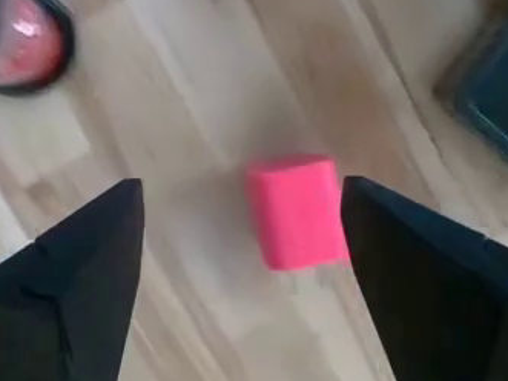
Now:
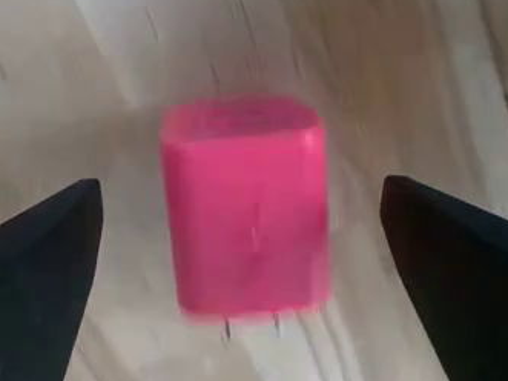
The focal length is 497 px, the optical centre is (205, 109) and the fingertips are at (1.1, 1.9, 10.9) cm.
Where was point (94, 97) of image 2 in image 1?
[202, 163]
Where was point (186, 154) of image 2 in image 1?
[268, 178]
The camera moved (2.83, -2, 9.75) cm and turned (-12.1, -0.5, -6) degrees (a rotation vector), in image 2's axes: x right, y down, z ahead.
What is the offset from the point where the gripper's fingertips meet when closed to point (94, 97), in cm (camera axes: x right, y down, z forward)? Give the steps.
Same point in image 1: (202, 163)
Lens distortion: small
With the camera's turn undone = (202, 163) rotated by (12.1, 0.5, 6) degrees = (206, 57)
Disparity in x = 206 − 94 = 112 px
Pixels from centre = 206 − 205 = 1 px
Depth = (focal length × move right − pixels from centre × move ahead) / disparity = (497 × 2.83 − 1 × 9.75) / 112 = (1406.51 − 9.75) / 112 = 1396.76 / 112 = 12.5 cm
Right of the camera = (x − centre x) × depth / focal length = (94 − 205) × 12.5 / 497 = -2.8 cm
Down from the camera = (y − centre y) × depth / focal length = (97 − 109) × 12.5 / 497 = -0.3 cm
Offset = (right, down, depth) − fingertips = (-2.8, -0.3, 12.5) − (1.1, 1.9, 10.9) = (-3.9, -2.2, 1.6) cm
Is that point where the fingertips would close? no
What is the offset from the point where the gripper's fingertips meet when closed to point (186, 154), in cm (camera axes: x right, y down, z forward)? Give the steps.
Same point in image 1: (268, 178)
Lens distortion: small
With the camera's turn undone = (268, 178) rotated by (12.1, 0.5, 6) degrees = (270, 79)
Disparity in x = 270 − 186 = 84 px
Pixels from centre = 270 − 205 = 65 px
Depth = (focal length × move right − pixels from centre × move ahead) / disparity = (497 × 2.83 − 65 × 9.75) / 84 = (1406.51 − 633.75) / 84 = 772.76 / 84 = 9.2 cm
Right of the camera = (x − centre x) × depth / focal length = (186 − 205) × 9.2 / 497 = -0.4 cm
Down from the camera = (y − centre y) × depth / focal length = (154 − 109) × 9.2 / 497 = 0.8 cm
Offset = (right, down, depth) − fingertips = (-0.4, 0.8, 9.2) − (1.1, 1.9, 10.9) = (-1.5, -1.1, -1.7) cm
Is that point where the fingertips would close? maybe
